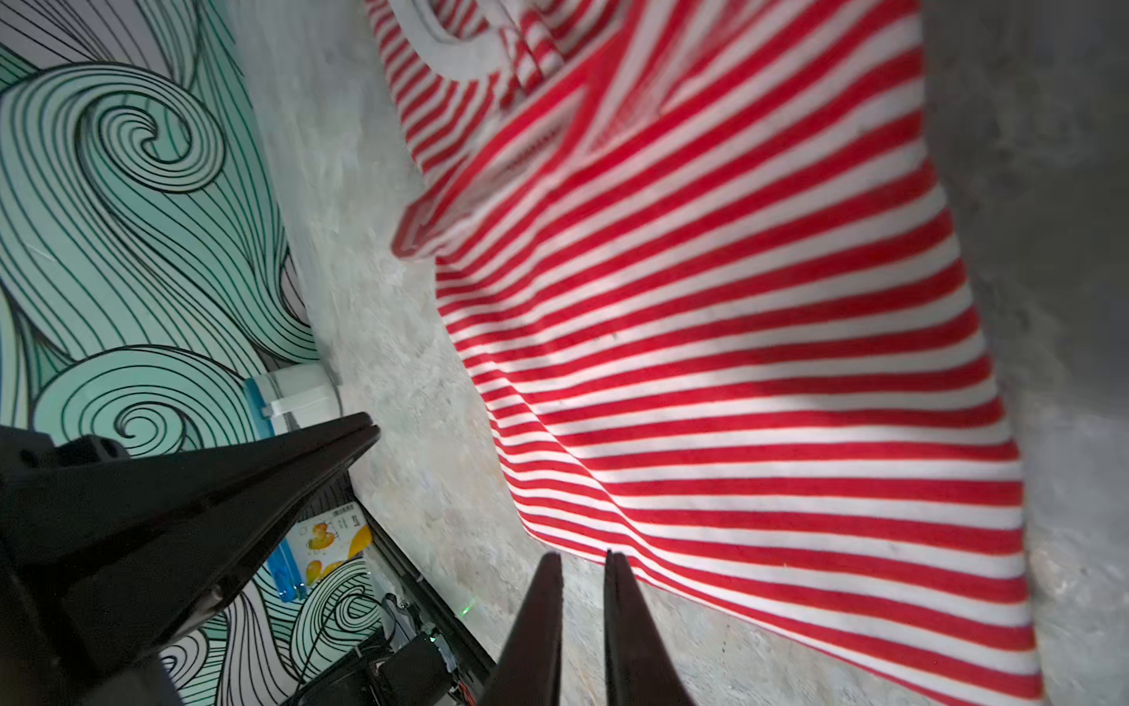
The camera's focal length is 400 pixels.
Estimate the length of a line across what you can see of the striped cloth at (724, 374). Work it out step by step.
Physical size ≈ 17.6 cm
Edges: (492, 427), (977, 318)
Size in the image = sqrt((977 - 492)^2 + (427 - 318)^2) = 497 px
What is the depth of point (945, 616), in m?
0.092
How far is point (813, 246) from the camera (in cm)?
9.7
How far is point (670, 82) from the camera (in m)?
0.108
